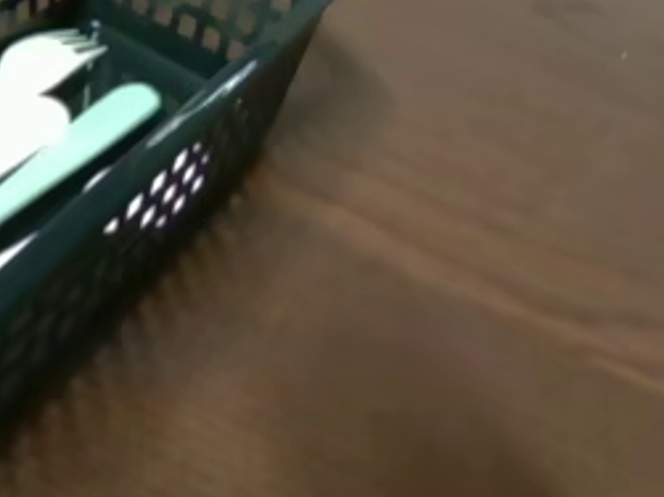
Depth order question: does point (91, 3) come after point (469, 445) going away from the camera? Yes
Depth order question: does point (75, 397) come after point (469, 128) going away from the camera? No
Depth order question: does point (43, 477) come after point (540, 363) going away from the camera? No
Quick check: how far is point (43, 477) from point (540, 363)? Approx. 6.9 in
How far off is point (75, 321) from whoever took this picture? Approx. 9.7 in
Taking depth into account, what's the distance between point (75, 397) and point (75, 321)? Approx. 0.9 in
